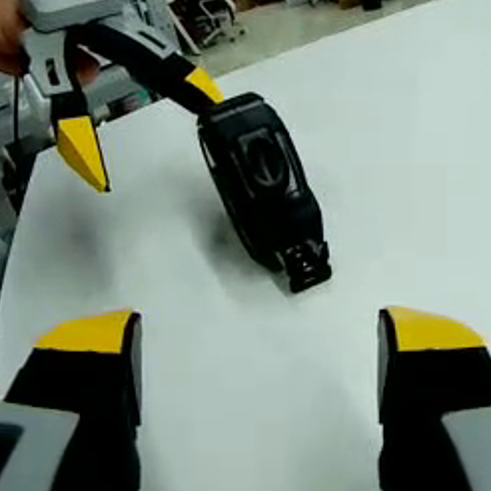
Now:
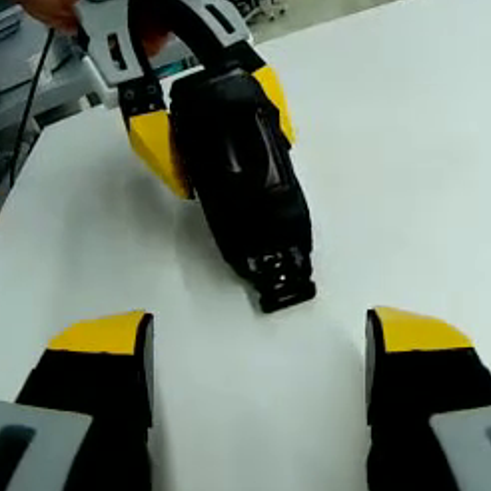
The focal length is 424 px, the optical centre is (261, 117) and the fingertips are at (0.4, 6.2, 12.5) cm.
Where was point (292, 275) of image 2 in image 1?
[312, 261]
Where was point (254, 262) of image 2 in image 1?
[280, 254]
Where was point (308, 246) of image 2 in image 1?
[321, 237]
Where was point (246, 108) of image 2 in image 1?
[268, 130]
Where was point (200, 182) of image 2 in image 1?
[234, 194]
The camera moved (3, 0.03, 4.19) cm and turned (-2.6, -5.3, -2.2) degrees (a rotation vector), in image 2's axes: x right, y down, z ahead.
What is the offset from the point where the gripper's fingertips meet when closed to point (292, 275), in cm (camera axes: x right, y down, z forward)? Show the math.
Match in image 1: (312, 261)
Lens distortion: small
Without the rotation = (312, 261) rotated by (2.6, 5.3, 2.2) degrees = (346, 244)
Disparity in x = 346 - 292 = 54 px
Pixels from centre = 346 - 261 = 85 px
Depth = (focal length * move right - pixels from centre * move ahead) / disparity = (424 * 3 - 85 * 4.19) / 54 = (1272 - 356.15) / 54 = 915.85 / 54 = 17.0 cm
Right of the camera: about 1.3 cm
Down from the camera: about 6.6 cm
Offset = (right, down, depth) - fingertips = (1.3, 6.6, 17.0) - (0.4, 6.2, 12.5) = (0.9, 0.4, 4.5) cm
Between the fingers? no
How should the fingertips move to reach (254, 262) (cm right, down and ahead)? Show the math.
Match in image 1: (280, 254)
Lens distortion: small
Without the rotation = (280, 254) rotated by (2.6, 5.3, 2.2) degrees = (314, 235)
Disparity in x = 314 - 254 = 60 px
Pixels from centre = 314 - 261 = 53 px
Depth = (focal length * move right - pixels from centre * move ahead) / disparity = (424 * 3 - 53 * 4.19) / 60 = (1272 - 222.07) / 60 = 1049.93 / 60 = 17.5 cm
Right of the camera: about -0.3 cm
Down from the camera: about 6.2 cm
Offset = (right, down, depth) - fingertips = (-0.3, 6.2, 17.5) - (0.4, 6.2, 12.5) = (-0.7, 0.0, 5.0) cm
Between the fingers? no
